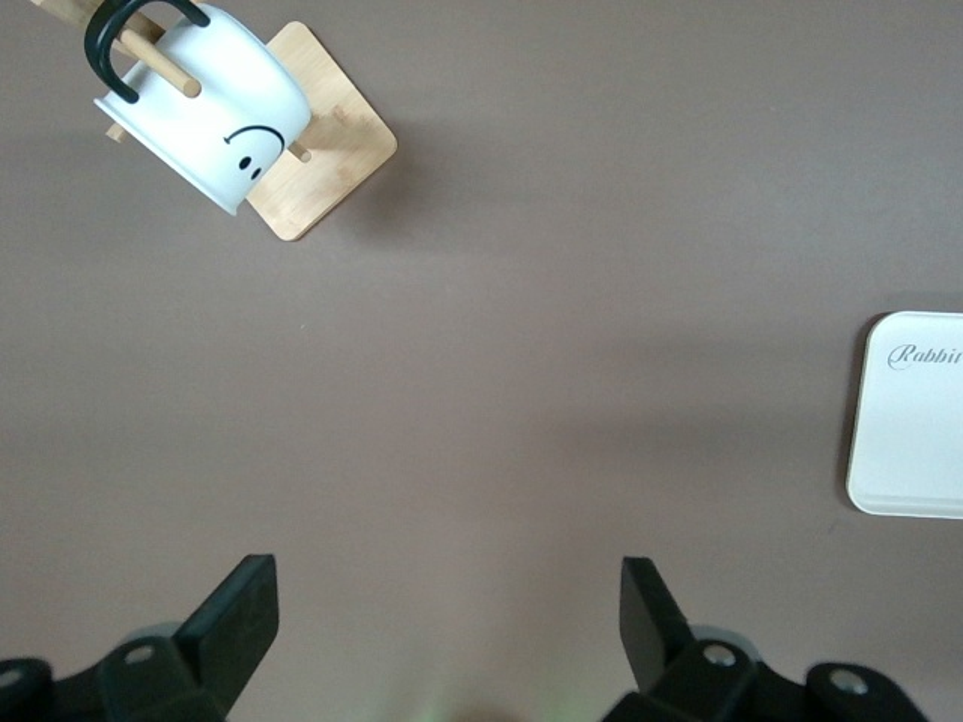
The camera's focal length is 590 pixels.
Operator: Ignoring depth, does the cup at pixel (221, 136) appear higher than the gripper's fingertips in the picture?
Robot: yes
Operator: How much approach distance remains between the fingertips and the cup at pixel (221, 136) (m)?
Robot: ~0.183 m
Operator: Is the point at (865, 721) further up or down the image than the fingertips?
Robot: down
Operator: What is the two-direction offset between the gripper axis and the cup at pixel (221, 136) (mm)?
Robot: left by 141 mm, then up by 179 mm
